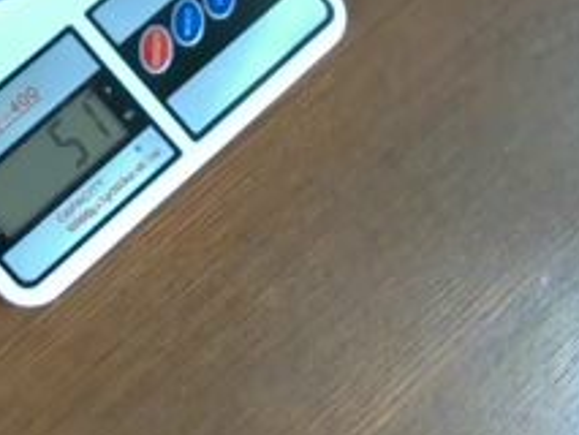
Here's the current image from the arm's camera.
Please compute the straight-line distance between the point at (300, 186) and the point at (126, 175). Report lengths in mm. Roughly is fine.
65 millimetres
Depth-wise, how much farther is the point at (545, 294) than the point at (126, 175) (mm)? Roughly is fine.
50 millimetres
Let me check the distance from the point at (31, 428) to the point at (501, 403). Report lengths in mm. Roughly is fine.
161 millimetres
Report the depth value at the point at (501, 403). Report lengths in mm. Roughly is fine.
324 millimetres
Tell me if the point at (31, 428) is nearer to the camera than 140 millimetres.
no
What depth would a depth sensor at the camera report for the point at (246, 150) (mm)? Roughly is fine.
312 millimetres
